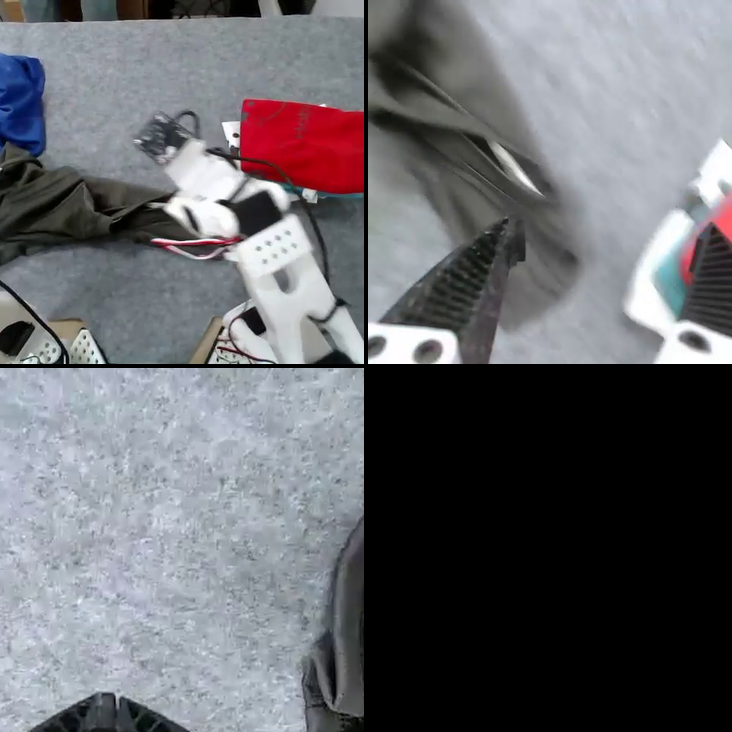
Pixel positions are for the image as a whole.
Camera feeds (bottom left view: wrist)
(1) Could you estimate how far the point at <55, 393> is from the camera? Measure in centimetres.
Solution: 15.7 centimetres
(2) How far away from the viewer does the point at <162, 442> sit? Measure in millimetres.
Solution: 163 millimetres
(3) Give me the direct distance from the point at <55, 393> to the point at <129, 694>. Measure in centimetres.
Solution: 9.3 centimetres
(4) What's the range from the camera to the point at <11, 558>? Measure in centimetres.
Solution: 17.1 centimetres
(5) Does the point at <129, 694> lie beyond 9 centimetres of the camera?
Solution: yes
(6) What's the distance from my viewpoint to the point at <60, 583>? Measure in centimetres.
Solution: 17.5 centimetres
